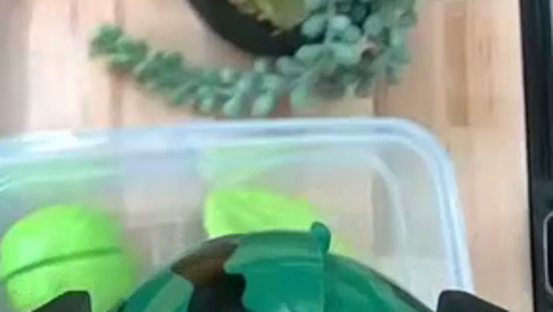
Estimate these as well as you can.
Q: Calculate the distance from point [312, 278] to point [529, 171]. Use cm.
A: Approximately 31.0cm.
Q: Report the point-to-point distance between point [71, 33] and point [370, 69]. Use cm.
A: Approximately 13.3cm.
Q: Say which is more distant from the camera: point [529, 171] or point [226, 224].
A: Point [529, 171].
Q: Depth-wise, which is further back, point [312, 278] or point [71, 33]?
A: Point [71, 33].
Q: What is the true 3D distance from point [226, 224] to point [207, 16]? Use cm.
A: Approximately 9.3cm.
